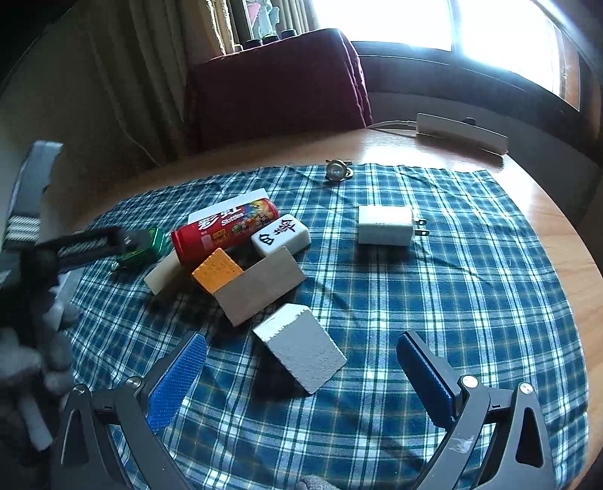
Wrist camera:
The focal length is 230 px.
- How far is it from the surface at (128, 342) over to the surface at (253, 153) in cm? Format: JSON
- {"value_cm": 35.5}
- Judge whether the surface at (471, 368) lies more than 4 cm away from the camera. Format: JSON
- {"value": true}
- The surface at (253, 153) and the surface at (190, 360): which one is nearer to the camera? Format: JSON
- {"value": "surface at (190, 360)"}
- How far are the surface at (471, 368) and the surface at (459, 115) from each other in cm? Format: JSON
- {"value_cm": 68.2}
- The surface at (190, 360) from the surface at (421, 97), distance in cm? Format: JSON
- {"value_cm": 71.8}
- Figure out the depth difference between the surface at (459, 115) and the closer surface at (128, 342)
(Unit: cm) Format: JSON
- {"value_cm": 29.0}
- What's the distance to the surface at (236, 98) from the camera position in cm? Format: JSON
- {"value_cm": 42.6}
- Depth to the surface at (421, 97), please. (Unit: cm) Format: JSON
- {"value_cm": 44.6}
